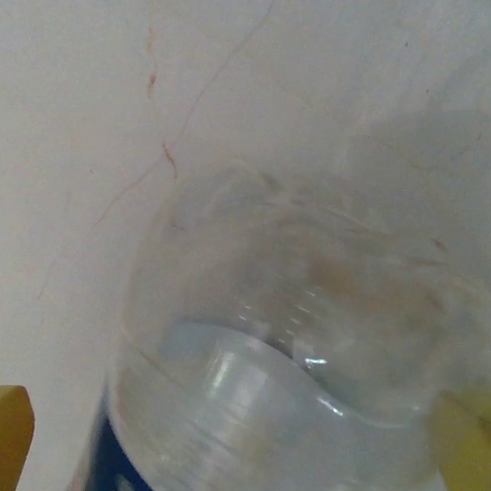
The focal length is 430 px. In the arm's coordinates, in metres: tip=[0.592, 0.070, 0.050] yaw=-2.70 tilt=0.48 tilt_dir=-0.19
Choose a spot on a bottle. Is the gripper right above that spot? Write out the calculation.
Bottle: pixel (316, 324)
Where the gripper would land: (262, 374)
Offset right in the picture ≈ 0.013 m
Offset up in the picture ≈ 0.013 m
Picture right, in the arm's axes = (cos(yaw), sin(yaw)) = (cos(-2.70), sin(-2.70)) = (-0.904, -0.427)
Picture up, in the arm's axes = (-sin(yaw), cos(yaw)) = (0.427, -0.904)
Move = offset right · picture right + offset up · picture up = 0.013 · (-0.904, -0.427) + 0.013 · (0.427, -0.904) = (-0.006, -0.017) m
Goal = tip + move = (0.592, 0.070) + (-0.006, -0.017) = (0.586, 0.053) m
Distance to move = √((-0.006)² + (-0.017)²) = 0.018 m
Lined up (within 0.02 m)? 0.018 < 0.02, so yes
